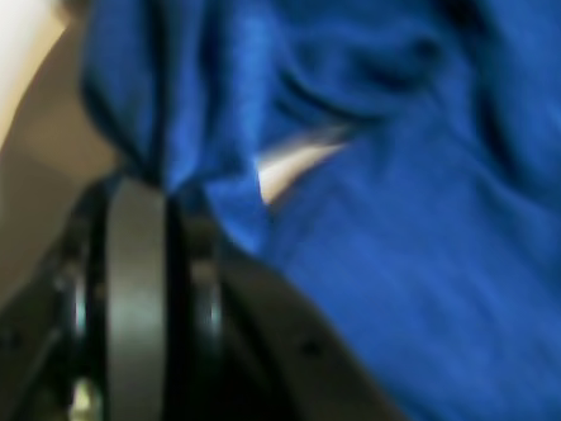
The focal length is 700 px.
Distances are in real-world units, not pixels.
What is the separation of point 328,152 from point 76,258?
12.6 cm

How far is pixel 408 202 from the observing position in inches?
8.41

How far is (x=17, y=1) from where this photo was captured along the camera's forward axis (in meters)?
0.202

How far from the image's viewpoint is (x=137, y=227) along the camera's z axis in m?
0.102

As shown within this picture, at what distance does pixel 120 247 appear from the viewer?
3.86 inches

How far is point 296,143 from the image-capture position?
0.705ft

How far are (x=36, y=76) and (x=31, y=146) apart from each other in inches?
0.82

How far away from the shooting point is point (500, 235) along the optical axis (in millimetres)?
224

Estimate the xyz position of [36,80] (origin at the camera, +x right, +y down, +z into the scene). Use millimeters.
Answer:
(-72, -38, 200)

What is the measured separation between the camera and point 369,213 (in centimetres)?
20.8

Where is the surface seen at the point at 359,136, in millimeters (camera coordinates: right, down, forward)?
(22, -21, 218)

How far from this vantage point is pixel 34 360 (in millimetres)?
76

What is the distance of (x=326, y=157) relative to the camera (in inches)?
8.35

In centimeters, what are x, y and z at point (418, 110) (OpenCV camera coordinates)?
(3.8, -2.8, 21.8)

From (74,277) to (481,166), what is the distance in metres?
0.159
